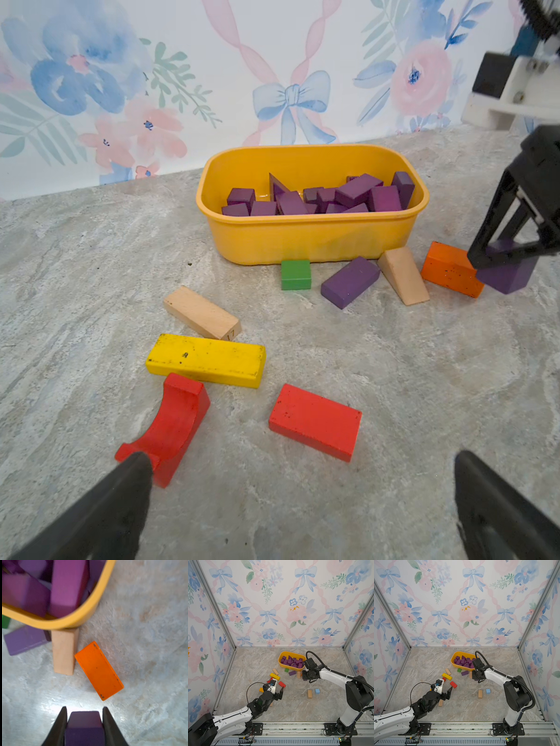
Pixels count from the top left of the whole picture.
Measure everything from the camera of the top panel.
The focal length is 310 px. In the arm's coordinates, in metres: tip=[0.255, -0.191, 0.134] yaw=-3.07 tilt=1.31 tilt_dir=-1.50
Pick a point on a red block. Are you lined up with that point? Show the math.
Red block: at (315, 421)
Spot straight below the gripper: (302, 552)
Gap right in the picture: about 0.009 m
Gap up in the picture: about 0.065 m
Picture right, in the arm's axes = (cos(yaw), sin(yaw)) = (cos(-3.07), sin(-3.07)) = (-0.997, -0.072)
Picture up, in the arm's axes = (-sin(yaw), cos(yaw)) = (0.072, -0.997)
Move = gap right * picture right + gap up * picture up = 0.009 * (-0.997, -0.072) + 0.065 * (0.072, -0.997) = (-0.004, -0.065) m
New position = tip + move = (0.255, -0.191) + (-0.004, -0.065) = (0.251, -0.256) m
Length of the move = sqrt((-0.004)^2 + (-0.065)^2) = 0.065 m
Lined up (within 0.02 m)? 0.065 >= 0.02, so no
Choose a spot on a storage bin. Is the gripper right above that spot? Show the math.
Storage bin: at (313, 236)
Spot straight below the gripper: (302, 552)
Gap right in the picture: about 0.009 m
Gap up in the picture: about 0.228 m
Picture right, in the arm's axes = (cos(yaw), sin(yaw)) = (cos(-3.07), sin(-3.07)) = (-0.997, -0.072)
Picture up, in the arm's axes = (-sin(yaw), cos(yaw)) = (0.072, -0.997)
Move = gap right * picture right + gap up * picture up = 0.009 * (-0.997, -0.072) + 0.228 * (0.072, -0.997) = (0.007, -0.228) m
New position = tip + move = (0.255, -0.191) + (0.007, -0.228) = (0.262, -0.419) m
Length of the move = sqrt(0.007^2 + (-0.228)^2) = 0.228 m
Lined up (within 0.02 m)? 0.228 >= 0.02, so no
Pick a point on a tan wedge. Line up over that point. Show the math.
Tan wedge: at (402, 277)
Spot straight below the gripper: (302, 552)
Gap right in the picture: about 0.100 m
Gap up in the picture: about 0.203 m
Picture right, in the arm's axes = (cos(yaw), sin(yaw)) = (cos(-3.07), sin(-3.07)) = (-0.997, -0.072)
Picture up, in the arm's axes = (-sin(yaw), cos(yaw)) = (0.072, -0.997)
Move = gap right * picture right + gap up * picture up = 0.100 * (-0.997, -0.072) + 0.203 * (0.072, -0.997) = (-0.085, -0.210) m
New position = tip + move = (0.255, -0.191) + (-0.085, -0.210) = (0.170, -0.401) m
Length of the move = sqrt((-0.085)^2 + (-0.210)^2) = 0.227 m
Lined up to begin with (within 0.02 m)? 0.227 >= 0.02, so no
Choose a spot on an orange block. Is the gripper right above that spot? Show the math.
Orange block: at (449, 269)
Spot straight below the gripper: (302, 552)
Gap right in the picture: about 0.145 m
Gap up in the picture: about 0.205 m
Picture right, in the arm's axes = (cos(yaw), sin(yaw)) = (cos(-3.07), sin(-3.07)) = (-0.997, -0.072)
Picture up, in the arm's axes = (-sin(yaw), cos(yaw)) = (0.072, -0.997)
Move = gap right * picture right + gap up * picture up = 0.145 * (-0.997, -0.072) + 0.205 * (0.072, -0.997) = (-0.130, -0.215) m
New position = tip + move = (0.255, -0.191) + (-0.130, -0.215) = (0.125, -0.406) m
Length of the move = sqrt((-0.130)^2 + (-0.215)^2) = 0.251 m
Lined up (within 0.02 m)? 0.251 >= 0.02, so no
